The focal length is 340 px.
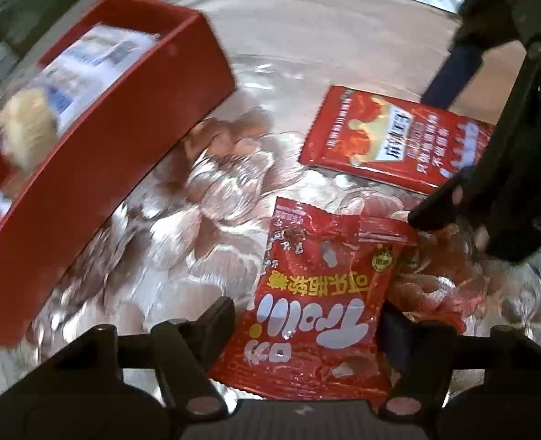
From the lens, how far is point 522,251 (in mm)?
77

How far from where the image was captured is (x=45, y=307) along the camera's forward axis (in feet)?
0.686

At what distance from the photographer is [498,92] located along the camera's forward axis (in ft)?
0.591

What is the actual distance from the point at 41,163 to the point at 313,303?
166 mm

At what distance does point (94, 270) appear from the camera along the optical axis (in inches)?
8.13

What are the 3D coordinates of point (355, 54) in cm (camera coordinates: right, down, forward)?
(5.8, -11.9, 21.8)

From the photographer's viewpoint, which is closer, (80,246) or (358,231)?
(358,231)

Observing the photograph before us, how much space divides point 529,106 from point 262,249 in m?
0.142

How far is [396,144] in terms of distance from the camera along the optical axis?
6.81 inches

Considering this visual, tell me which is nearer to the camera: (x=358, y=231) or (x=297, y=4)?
(x=358, y=231)

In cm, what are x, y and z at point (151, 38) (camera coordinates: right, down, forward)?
(-8.7, -12.7, 20.5)

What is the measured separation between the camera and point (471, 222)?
98 millimetres

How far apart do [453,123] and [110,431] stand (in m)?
0.202

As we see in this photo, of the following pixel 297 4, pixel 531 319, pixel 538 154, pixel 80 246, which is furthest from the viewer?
pixel 297 4

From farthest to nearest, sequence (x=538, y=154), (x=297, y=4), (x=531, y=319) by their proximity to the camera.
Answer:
(x=297, y=4) → (x=531, y=319) → (x=538, y=154)

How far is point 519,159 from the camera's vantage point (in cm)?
7.6

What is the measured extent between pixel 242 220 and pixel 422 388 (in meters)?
0.141

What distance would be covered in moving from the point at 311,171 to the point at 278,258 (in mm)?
62

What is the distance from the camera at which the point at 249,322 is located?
0.476 ft

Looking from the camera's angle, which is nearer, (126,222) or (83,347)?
(83,347)

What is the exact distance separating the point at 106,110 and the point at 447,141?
7.56 inches

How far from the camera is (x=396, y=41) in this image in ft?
0.703

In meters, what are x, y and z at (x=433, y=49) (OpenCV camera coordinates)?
(0.115, -0.125, 0.204)
